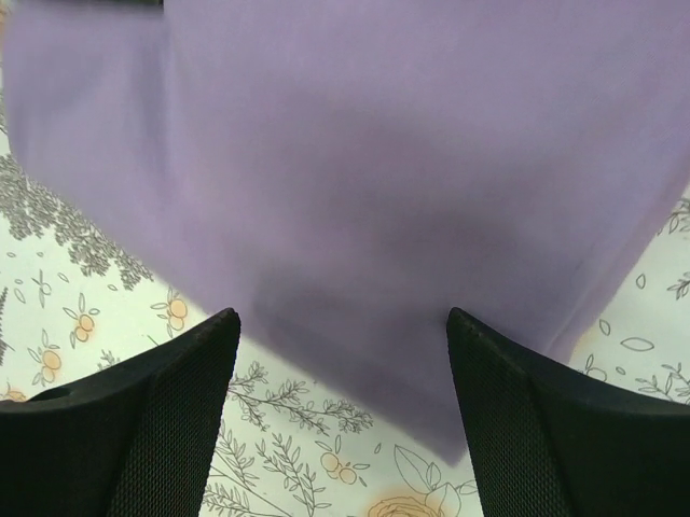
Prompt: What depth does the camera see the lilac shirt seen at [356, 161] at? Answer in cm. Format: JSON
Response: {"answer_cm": 16.9}

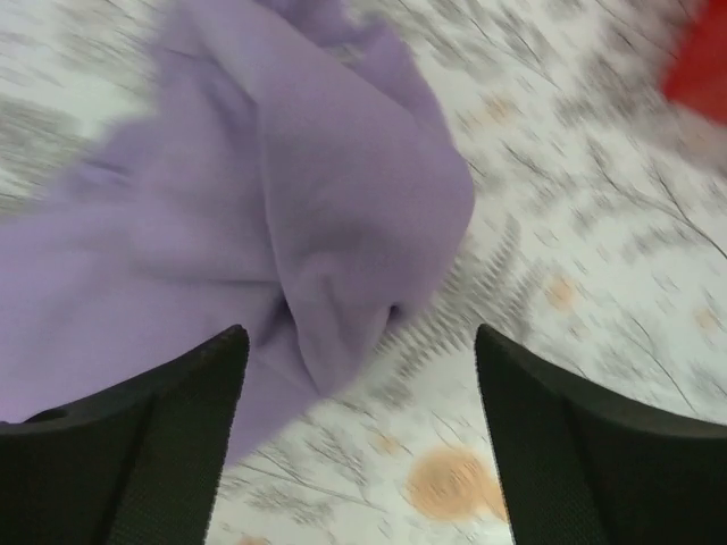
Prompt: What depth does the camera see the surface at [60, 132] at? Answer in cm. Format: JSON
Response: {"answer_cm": 21.2}

